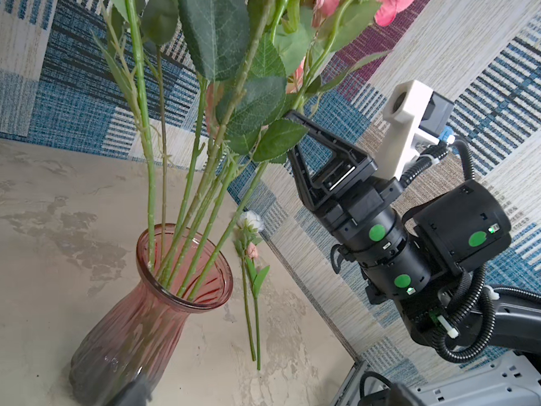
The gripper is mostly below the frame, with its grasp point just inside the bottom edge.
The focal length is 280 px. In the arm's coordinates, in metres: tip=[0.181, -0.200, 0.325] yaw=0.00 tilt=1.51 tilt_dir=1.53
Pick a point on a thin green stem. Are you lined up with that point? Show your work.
Thin green stem: at (138, 54)
Spot straight below the gripper: below the picture
Error right in the picture ≈ -0.121 m
Error up in the picture ≈ 0.155 m
Picture right, in the arm's axes = (cos(yaw), sin(yaw)) = (cos(0.00), sin(0.00)) = (1.000, 0.000)
Picture up, in the arm's axes = (-sin(yaw), cos(yaw)) = (0.000, 1.000)
Move = error right * picture right + error up * picture up = -0.121 * (1.000, 0.000) + 0.155 * (0.000, 1.000) = (-0.121, 0.155) m
Target = tip + move = (0.181, -0.200) + (-0.121, 0.155) = (0.060, -0.045) m
Distance to move = sqrt((-0.121)^2 + 0.155^2) = 0.197 m
Lined up (within 0.02 m)? 0.197 >= 0.02, so no
